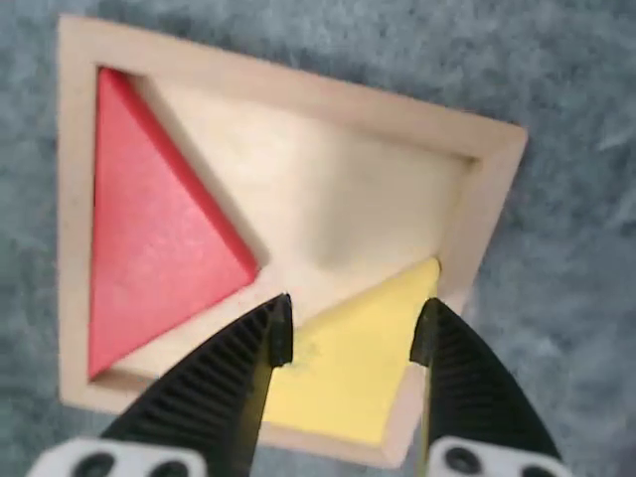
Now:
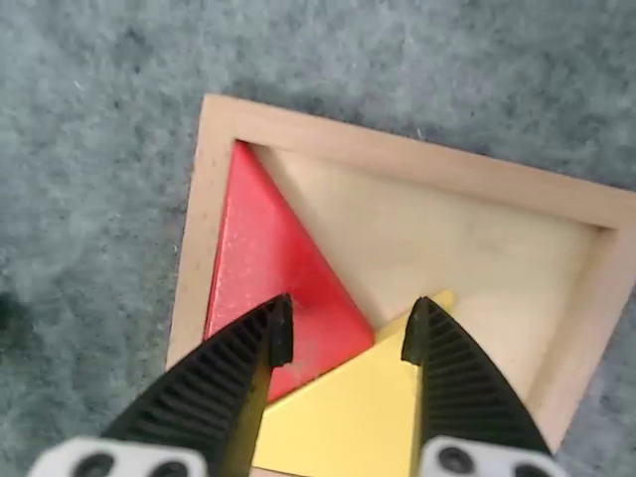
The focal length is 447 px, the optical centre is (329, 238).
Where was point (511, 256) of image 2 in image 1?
[390, 184]
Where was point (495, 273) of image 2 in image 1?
[376, 202]
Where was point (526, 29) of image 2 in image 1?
out of view
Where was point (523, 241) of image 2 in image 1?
[401, 169]
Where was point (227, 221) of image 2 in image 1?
[101, 151]
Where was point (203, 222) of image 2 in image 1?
[76, 153]
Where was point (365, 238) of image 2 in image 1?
[246, 169]
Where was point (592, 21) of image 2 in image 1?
out of view
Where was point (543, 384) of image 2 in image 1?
hidden
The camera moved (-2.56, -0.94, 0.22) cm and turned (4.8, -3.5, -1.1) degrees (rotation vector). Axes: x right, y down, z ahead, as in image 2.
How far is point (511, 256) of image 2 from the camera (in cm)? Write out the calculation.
In image 1: (390, 184)
Lens distortion: small
Corrected for the turn = (390, 184) rotated by (-4.8, 3.5, 1.1) degrees = (418, 223)
Parallax in x = 418 - 511 = -93 px
Pixels from centre = 418 - 329 = 89 px
Depth = (focal length × move right - pixels from centre × move ahead) / parallax = (447 × (-2.56) - 89 × 0.22) / (-93) = (-1144.32 - 19.58) / (-93) = -1163.9 / (-93) = 12.5 cm
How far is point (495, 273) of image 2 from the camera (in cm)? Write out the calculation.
In image 1: (376, 202)
Lens distortion: small
Corrected for the turn = (376, 202) rotated by (-4.8, 3.5, 1.1) degrees = (404, 241)
Parallax in x = 404 - 495 = -91 px
Pixels from centre = 404 - 329 = 75 px
Depth = (focal length × move right - pixels from centre × move ahead) / parallax = (447 × (-2.56) - 75 × 0.22) / (-91) = (-1144.32 - 16.5) / (-91) = -1160.82 / (-91) = 12.8 cm
